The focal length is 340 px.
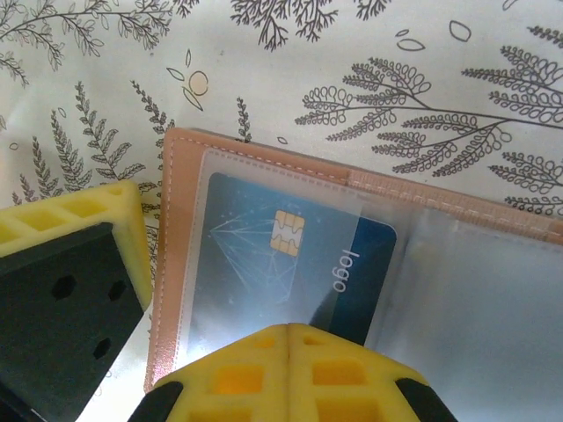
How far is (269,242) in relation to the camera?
0.10 m

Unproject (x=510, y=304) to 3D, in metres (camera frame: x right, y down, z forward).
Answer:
(0.053, 0.022, 0.079)

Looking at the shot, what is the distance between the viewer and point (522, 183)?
75 millimetres

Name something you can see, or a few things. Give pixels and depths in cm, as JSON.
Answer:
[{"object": "open wallet", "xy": [181, 176], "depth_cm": 11.3}, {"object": "blue card", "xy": [264, 255], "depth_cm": 10.5}]

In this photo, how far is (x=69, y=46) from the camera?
12.8 centimetres

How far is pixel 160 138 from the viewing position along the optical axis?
0.380 feet

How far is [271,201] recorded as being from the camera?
0.10m

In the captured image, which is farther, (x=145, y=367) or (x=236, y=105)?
(x=145, y=367)

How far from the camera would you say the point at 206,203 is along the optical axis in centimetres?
11.0

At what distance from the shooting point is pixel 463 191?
0.08 metres

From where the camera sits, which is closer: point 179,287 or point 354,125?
point 354,125

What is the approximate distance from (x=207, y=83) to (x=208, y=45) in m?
0.01

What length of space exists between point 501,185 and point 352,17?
0.175 ft

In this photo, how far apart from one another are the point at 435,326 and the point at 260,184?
6.0cm

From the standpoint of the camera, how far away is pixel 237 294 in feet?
0.37

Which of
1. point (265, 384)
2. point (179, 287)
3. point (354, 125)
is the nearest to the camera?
point (265, 384)

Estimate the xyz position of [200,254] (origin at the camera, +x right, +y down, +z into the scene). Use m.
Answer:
(-0.028, 0.015, 0.116)

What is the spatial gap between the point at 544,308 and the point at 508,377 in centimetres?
2.0
